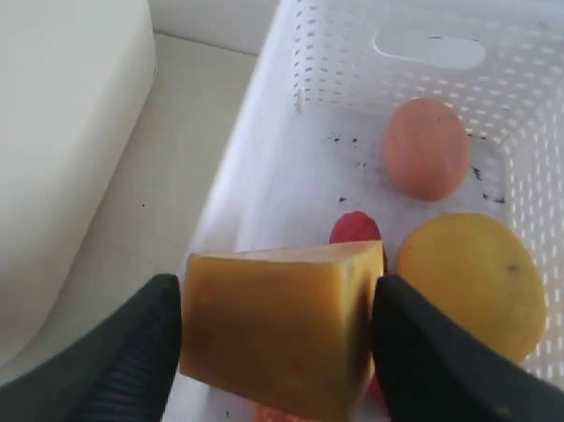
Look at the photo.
What's the camera's distance to the egg at column 427, row 142, in millimetres? A rough figure will do. Roughly 226 mm.
How far is the egg at column 427, row 142 displaced sideways from the gripper fingers, in millimetres? A rough figure will do. Right by 75 mm.
